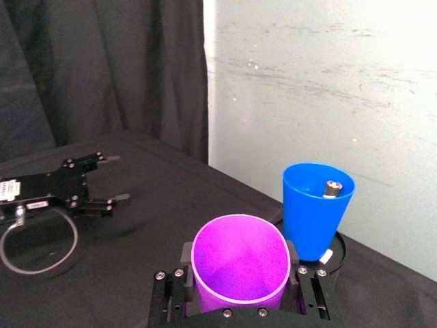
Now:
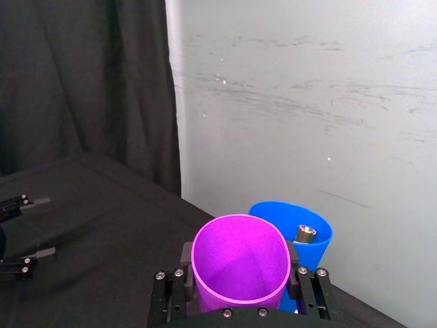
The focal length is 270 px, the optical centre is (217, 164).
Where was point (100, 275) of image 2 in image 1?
[156, 227]
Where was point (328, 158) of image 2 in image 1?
[354, 139]
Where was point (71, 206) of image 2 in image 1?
[121, 174]
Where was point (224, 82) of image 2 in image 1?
[256, 67]
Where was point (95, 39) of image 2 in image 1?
[140, 25]
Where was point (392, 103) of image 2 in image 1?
[419, 86]
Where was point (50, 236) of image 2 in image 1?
[107, 196]
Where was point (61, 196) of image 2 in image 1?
[111, 165]
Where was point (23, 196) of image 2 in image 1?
[98, 153]
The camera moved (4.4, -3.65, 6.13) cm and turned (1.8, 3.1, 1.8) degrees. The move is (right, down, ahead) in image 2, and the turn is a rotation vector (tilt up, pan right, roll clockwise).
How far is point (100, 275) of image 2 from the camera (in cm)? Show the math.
In image 1: (156, 227)
Lens distortion: small
Corrected for the turn = (156, 227) rotated by (-1.8, -3.1, -1.8) degrees = (142, 239)
Disparity in x = 142 − 100 = 42 px
Pixels from centre = 142 − 217 = -75 px
Depth = (focal length × move right − pixels from centre × move ahead) ÷ disparity = (270 × 4.4 − (-75) × 6.13) ÷ 42 = (1188 − (-459.75)) ÷ 42 = 1647.75 ÷ 42 = 39.2 cm
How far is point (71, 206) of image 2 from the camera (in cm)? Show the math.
In image 1: (121, 174)
Lens distortion: small
Corrected for the turn = (121, 174) rotated by (-1.8, -3.1, -1.8) degrees = (105, 186)
Disparity in x = 105 − 71 = 34 px
Pixels from centre = 105 − 217 = -112 px
Depth = (focal length × move right − pixels from centre × move ahead) ÷ disparity = (270 × 4.4 − (-112) × 6.13) ÷ 34 = (1188 − (-686.56)) ÷ 34 = 1874.56 ÷ 34 = 55.1 cm
